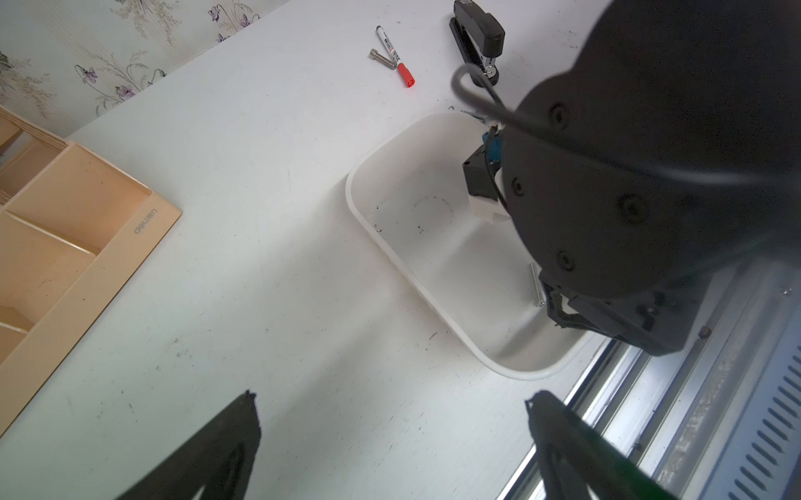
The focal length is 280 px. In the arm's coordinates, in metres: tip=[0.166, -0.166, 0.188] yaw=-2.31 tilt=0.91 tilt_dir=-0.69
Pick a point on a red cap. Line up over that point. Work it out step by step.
Red cap: at (401, 66)
Where the gripper would land: (410, 393)
Offset right in the image ~ -0.002 m
Offset up in the image ~ 0.409 m
Image right, in the arm's axes = (cos(yaw), sin(yaw)) = (cos(-2.31), sin(-2.31)) = (-0.674, -0.739)
Image up, in the arm's axes = (-sin(yaw), cos(yaw)) = (0.739, -0.674)
Move = offset right * image right + offset up * image up = -0.002 * (-0.674, -0.739) + 0.409 * (0.739, -0.674) = (0.304, -0.274) m
Goal = tip + move = (0.166, -0.166) + (0.304, -0.274) = (0.470, -0.440) m
Length of the move = sqrt(0.304**2 + (-0.274)**2) = 0.409 m
Lined up before the move (within 0.02 m)? 0.409 >= 0.02, so no
